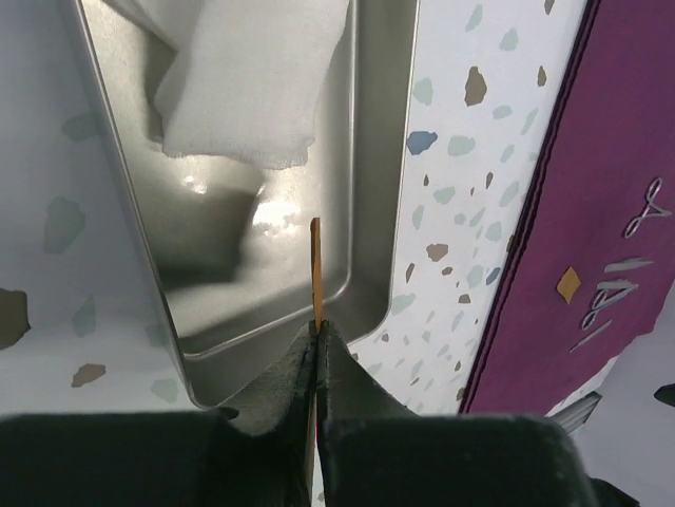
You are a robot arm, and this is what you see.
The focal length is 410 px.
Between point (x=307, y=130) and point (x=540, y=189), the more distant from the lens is point (x=540, y=189).
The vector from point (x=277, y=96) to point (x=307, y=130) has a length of 2.0 cm.
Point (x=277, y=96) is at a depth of 12.3 cm.
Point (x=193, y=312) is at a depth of 15.5 cm.
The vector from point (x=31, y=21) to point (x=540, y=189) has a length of 26.4 cm.
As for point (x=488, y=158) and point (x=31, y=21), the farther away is point (x=488, y=158).
